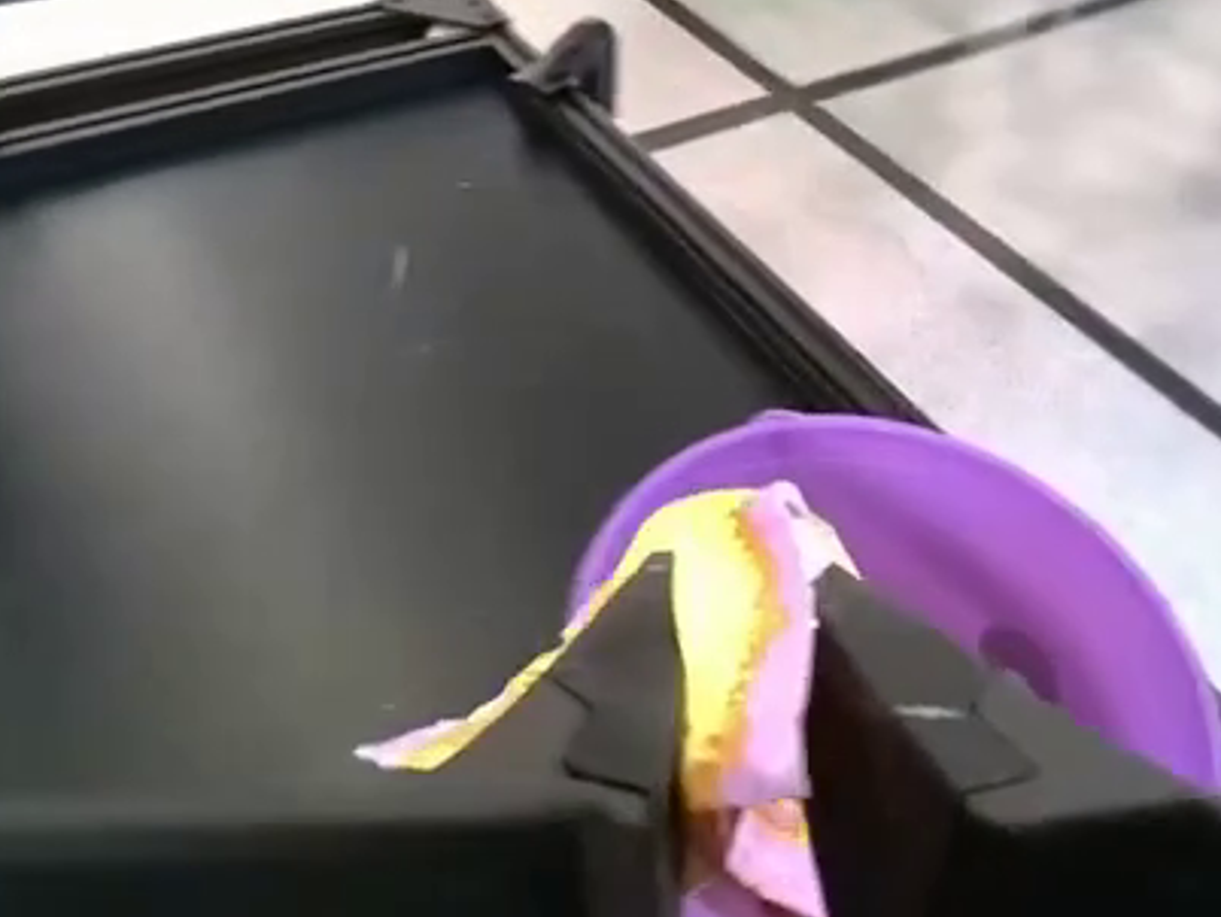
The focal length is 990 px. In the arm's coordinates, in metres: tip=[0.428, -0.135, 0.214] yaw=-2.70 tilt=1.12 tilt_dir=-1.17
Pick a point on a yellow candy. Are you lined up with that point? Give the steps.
Yellow candy: at (736, 645)
Spot straight below the gripper: (729, 608)
Offset right in the picture ≈ -0.002 m
Offset up in the picture ≈ -0.014 m
Picture right, in the arm's axes = (cos(yaw), sin(yaw)) = (cos(-2.70), sin(-2.70)) = (-0.904, -0.427)
Picture up, in the arm's axes = (-sin(yaw), cos(yaw)) = (0.427, -0.904)
Move = offset right * picture right + offset up * picture up = -0.002 * (-0.904, -0.427) + (-0.014) * (0.427, -0.904) = (-0.004, 0.014) m
Target = tip + move = (0.428, -0.135) + (-0.004, 0.014) = (0.424, -0.121) m
Distance to move = sqrt((-0.004)^2 + 0.014^2) = 0.015 m
Lined up (within 0.02 m)? 0.015 < 0.02, so yes
